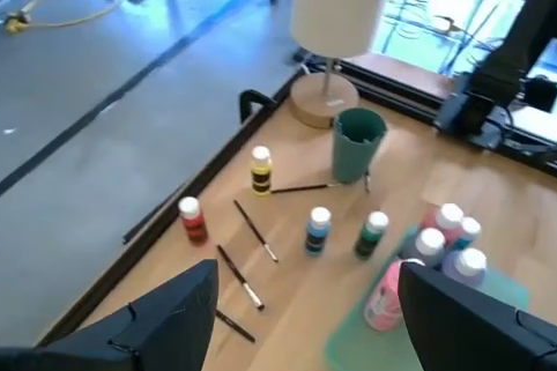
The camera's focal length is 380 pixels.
Side of the pink bottle near (443,220) the gripper is on (as seen in the image): left
In the image, the sideways direction toward the purple bottle near (466,264) for the gripper is right.
